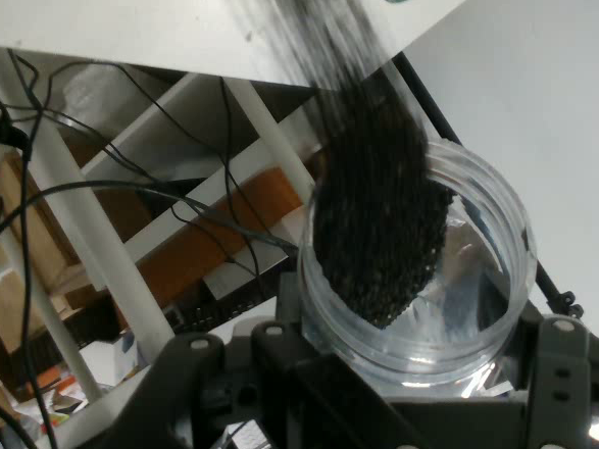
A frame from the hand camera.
### Between the surface at column 106, row 209 and the surface at column 264, row 154, which is at greater depth?
The surface at column 106, row 209.

### Estimate depth: the surface at column 67, row 256. Answer in meters.
Around 1.59 m.

### What distance separates the surface at column 106, row 209 from the surface at column 479, row 59 in meters?
Around 0.95 m.

### Does the surface at column 199, row 11 lie beyond 0.2 m of the camera? Yes or no?
Yes.

### Between the surface at column 57, row 299 and the surface at column 479, row 59, which is at greater depth?
The surface at column 57, row 299.

### The surface at column 105, row 152 — depth in meters?
Around 1.31 m.

### The surface at column 199, row 11 from the surface at column 264, row 154, distance in meters?
Around 0.79 m.

### How far would I have to move to get from the surface at column 105, row 152 to the surface at column 67, row 256 in a straight line in meters?
Around 0.41 m.

